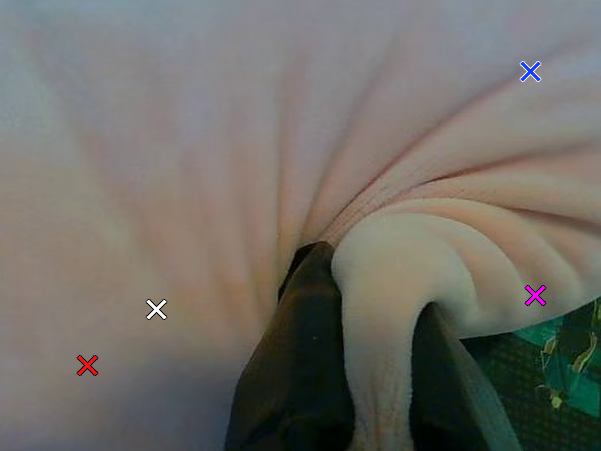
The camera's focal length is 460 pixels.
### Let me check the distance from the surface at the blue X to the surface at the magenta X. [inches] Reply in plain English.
The surface at the blue X and the surface at the magenta X are 1.9 inches apart.

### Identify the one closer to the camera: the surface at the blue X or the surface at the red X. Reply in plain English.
Comparing the surface at the blue X and the surface at the red X, the smaller distance from the camera belongs to the surface at the red X.

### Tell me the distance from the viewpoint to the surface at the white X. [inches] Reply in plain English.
The distance from the camera to the surface at the white X is 3.1 inches.

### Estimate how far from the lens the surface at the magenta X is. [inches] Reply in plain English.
Looking through the camera, the surface at the magenta X is about 3.8 inches away.

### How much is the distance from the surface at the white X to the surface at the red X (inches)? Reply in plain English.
The 3D distance between the surface at the white X and the surface at the red X comes to 0.5 inches.

